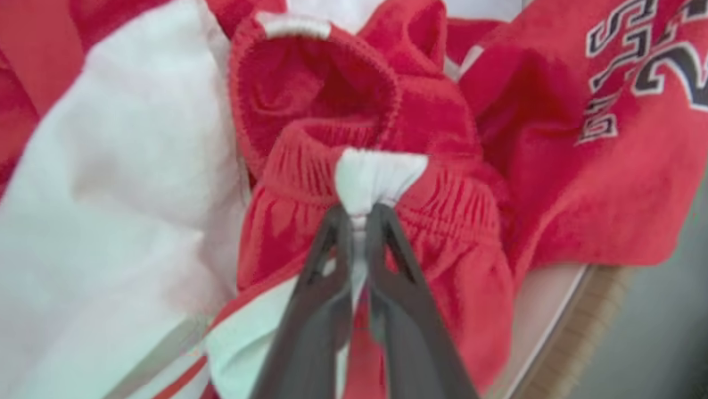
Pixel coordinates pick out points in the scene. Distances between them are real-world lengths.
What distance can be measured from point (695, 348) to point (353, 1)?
45.4 centimetres

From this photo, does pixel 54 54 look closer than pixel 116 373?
No

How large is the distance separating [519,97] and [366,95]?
53mm

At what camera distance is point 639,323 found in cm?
38.1

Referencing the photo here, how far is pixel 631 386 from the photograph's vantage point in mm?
376

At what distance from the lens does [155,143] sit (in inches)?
4.84

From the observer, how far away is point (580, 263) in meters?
0.139

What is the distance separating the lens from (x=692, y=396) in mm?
389

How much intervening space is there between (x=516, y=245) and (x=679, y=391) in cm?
39.1

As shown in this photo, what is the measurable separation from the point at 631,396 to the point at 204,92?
42.6 cm

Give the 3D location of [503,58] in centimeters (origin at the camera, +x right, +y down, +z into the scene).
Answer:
(5.1, -4.8, 14.5)

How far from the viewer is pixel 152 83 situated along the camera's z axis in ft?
0.408

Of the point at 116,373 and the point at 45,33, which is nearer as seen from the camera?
the point at 116,373

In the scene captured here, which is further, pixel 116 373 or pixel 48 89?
pixel 48 89

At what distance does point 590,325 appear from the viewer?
130 mm

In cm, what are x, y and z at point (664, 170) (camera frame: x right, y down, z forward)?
(8.8, -0.8, 12.1)

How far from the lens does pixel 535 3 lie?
14.7 cm

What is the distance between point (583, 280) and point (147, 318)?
126mm

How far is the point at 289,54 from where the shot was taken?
13.8cm

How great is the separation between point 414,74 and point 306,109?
0.127 feet

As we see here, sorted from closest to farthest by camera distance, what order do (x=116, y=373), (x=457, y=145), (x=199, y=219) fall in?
(x=116, y=373), (x=199, y=219), (x=457, y=145)

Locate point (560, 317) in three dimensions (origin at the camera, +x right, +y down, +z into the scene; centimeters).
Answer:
(6.4, 3.6, 13.5)

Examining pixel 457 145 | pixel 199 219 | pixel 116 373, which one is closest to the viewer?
pixel 116 373
